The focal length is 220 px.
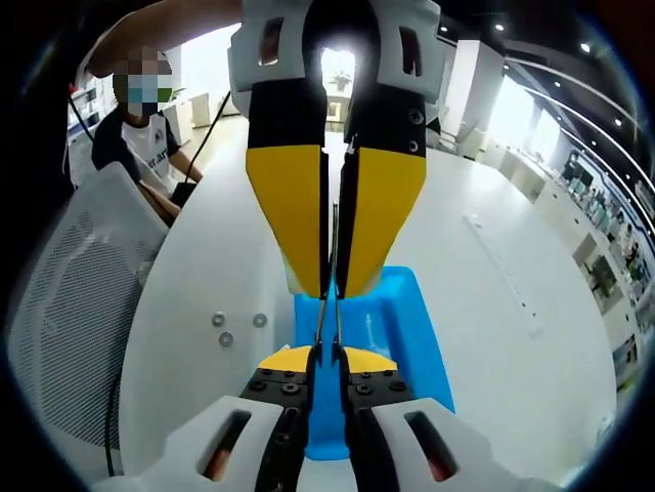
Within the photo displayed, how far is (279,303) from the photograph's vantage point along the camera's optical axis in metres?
0.231

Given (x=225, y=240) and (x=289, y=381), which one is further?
(x=225, y=240)

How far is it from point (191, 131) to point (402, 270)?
389.7 centimetres

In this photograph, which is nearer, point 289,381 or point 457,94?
point 289,381

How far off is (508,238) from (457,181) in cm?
23.9

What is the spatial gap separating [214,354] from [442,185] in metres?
0.596

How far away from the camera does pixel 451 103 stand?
2597 mm

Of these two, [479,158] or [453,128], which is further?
[453,128]

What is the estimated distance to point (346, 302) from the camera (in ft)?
0.776

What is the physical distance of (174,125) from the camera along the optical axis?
1.985 metres

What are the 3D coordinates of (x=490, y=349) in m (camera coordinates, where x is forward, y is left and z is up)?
(0.205, -0.212, -0.130)

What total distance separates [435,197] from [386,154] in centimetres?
46.2

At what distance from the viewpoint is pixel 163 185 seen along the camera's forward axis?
23.16 inches

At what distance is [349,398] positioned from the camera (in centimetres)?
6.3

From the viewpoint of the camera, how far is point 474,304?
0.254 metres

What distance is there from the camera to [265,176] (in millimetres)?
54

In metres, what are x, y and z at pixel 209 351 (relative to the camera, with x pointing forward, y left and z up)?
(0.179, 0.124, -0.103)

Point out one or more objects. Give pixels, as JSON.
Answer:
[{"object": "tweezers", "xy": [330, 269]}]
